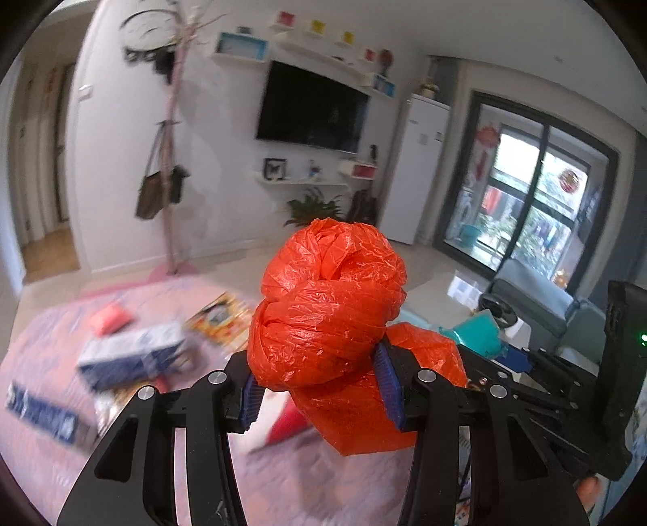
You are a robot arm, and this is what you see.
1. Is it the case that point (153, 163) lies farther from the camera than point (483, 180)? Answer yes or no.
No.
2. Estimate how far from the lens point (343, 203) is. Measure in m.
The depth is 2.49 meters.
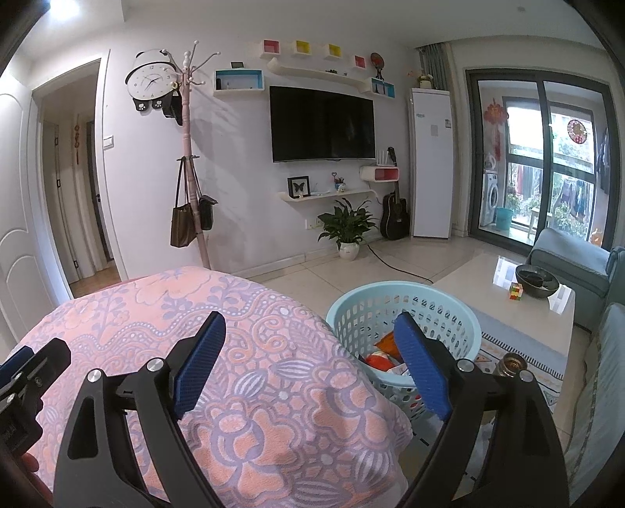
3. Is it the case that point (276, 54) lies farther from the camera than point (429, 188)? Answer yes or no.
No.
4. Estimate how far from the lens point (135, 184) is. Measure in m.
The depth is 1.26 meters.
